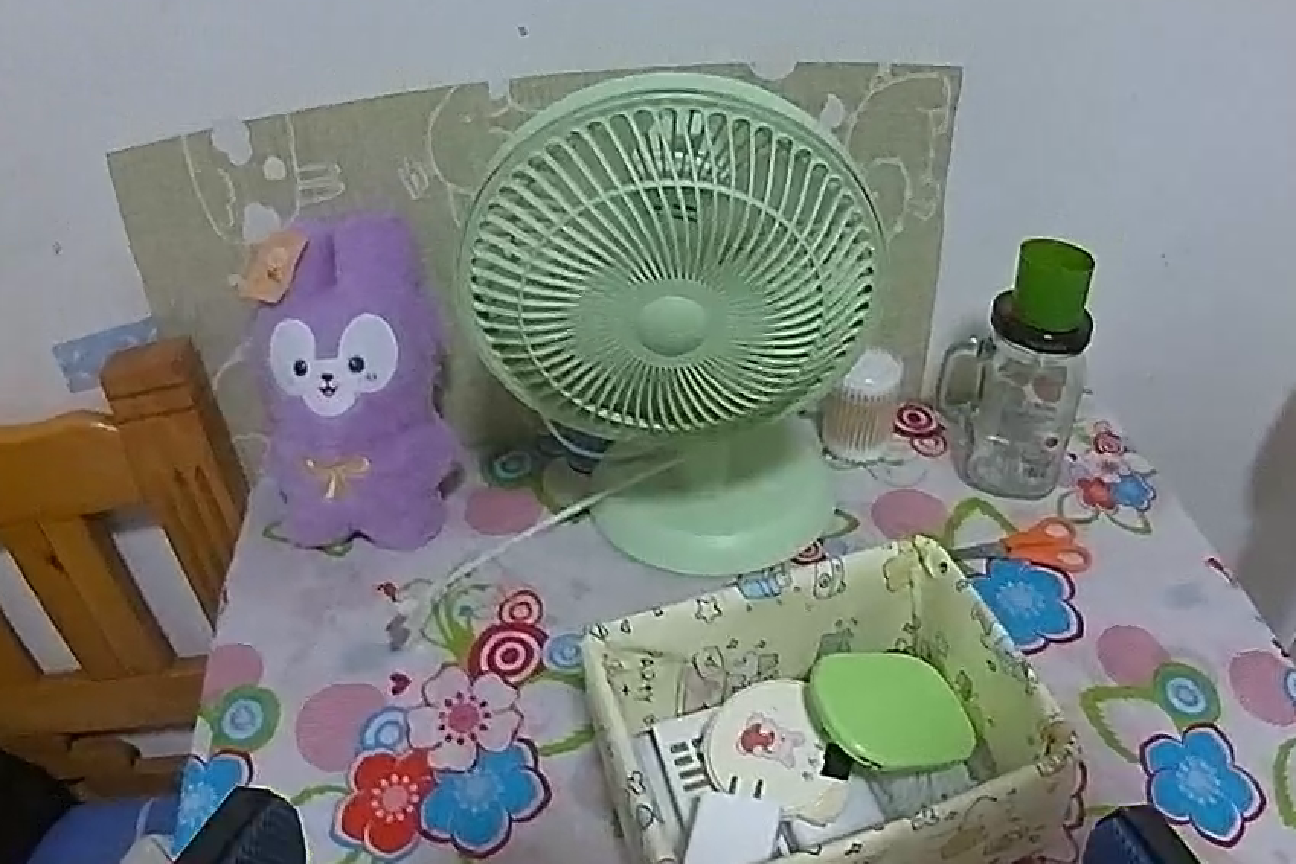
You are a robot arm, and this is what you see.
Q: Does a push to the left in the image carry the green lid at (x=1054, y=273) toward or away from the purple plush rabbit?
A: toward
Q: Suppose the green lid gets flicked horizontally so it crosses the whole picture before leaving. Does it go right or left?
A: left
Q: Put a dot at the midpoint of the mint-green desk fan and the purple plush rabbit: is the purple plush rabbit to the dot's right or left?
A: left
